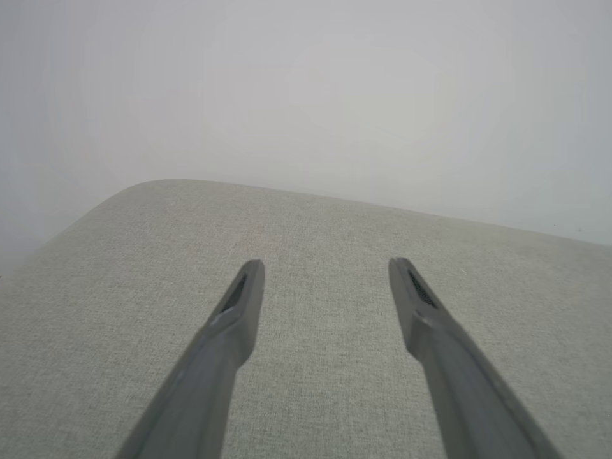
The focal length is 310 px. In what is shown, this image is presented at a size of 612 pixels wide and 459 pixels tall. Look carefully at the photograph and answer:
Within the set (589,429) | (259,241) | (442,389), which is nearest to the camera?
(442,389)

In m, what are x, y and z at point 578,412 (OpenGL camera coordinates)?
(0.202, -0.137, -0.214)

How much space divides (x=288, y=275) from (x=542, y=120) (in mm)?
597

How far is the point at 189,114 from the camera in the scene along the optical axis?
1.984 feet

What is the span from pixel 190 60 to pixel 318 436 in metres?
0.595

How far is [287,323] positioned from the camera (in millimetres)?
262

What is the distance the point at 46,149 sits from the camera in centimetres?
65.8

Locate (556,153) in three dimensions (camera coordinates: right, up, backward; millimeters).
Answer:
(516, 157, -597)

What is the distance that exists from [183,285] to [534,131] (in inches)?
26.55

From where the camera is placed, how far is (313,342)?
0.247 m

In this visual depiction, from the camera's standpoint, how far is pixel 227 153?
64.1 centimetres

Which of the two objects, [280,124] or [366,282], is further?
[280,124]

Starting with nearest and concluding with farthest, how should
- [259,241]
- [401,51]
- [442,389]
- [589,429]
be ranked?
1. [442,389]
2. [589,429]
3. [259,241]
4. [401,51]

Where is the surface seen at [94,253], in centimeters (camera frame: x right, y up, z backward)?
(-21.7, -2.4, -33.2)

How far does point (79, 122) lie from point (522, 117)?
0.863 metres

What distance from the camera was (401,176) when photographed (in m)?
0.642

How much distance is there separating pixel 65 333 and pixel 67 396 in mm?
58

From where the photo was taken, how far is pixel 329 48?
521mm

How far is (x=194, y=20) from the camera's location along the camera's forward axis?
51.6 cm

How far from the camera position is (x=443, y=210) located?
0.677 m

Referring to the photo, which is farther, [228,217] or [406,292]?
[228,217]

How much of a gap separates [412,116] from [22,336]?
1.999 feet
